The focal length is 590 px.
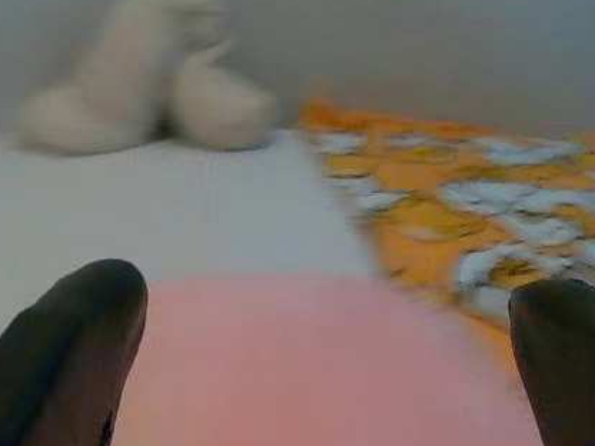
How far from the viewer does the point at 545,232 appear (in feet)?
2.490

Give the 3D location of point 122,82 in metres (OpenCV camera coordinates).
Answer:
(-0.299, -0.239, 0.992)

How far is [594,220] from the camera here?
0.810m

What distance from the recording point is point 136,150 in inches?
39.60

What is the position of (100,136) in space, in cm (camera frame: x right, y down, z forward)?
(-33.4, -14.6, 98.5)

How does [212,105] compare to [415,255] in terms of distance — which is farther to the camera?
[212,105]

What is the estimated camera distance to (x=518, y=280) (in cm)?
61.8

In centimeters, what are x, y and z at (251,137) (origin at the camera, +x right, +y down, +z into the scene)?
(-8.3, -14.9, 103.8)

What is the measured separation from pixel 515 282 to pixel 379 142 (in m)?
0.534

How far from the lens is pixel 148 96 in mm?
1017

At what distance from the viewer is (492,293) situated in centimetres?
59.0

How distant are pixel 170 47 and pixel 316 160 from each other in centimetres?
31.7

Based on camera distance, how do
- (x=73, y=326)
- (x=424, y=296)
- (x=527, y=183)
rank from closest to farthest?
(x=73, y=326) → (x=424, y=296) → (x=527, y=183)

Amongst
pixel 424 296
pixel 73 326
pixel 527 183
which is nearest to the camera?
pixel 73 326

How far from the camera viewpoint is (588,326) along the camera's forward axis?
0.266ft

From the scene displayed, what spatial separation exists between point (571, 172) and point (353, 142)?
0.375 metres

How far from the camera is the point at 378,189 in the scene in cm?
87.2

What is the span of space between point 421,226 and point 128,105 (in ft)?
1.829

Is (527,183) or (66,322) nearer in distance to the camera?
(66,322)

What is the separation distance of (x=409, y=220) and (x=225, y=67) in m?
0.486

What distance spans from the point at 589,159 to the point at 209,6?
0.733 metres

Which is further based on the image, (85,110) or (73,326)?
(85,110)

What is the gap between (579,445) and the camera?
8.1 centimetres
